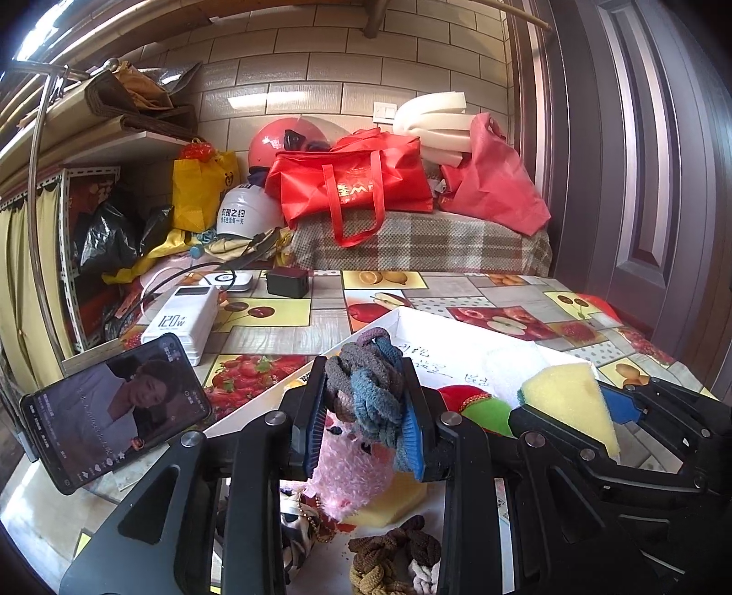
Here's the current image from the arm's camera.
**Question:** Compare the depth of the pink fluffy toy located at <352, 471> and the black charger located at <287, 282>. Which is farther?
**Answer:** black charger

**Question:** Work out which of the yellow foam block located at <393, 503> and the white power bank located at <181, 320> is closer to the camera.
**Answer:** yellow foam block

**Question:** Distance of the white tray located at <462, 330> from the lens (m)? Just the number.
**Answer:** 0.294

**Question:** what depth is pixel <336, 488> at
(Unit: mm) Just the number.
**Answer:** 106

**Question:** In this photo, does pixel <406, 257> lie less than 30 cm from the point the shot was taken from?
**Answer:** No.

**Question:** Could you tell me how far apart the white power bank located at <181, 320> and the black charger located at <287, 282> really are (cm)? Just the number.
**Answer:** 20.5

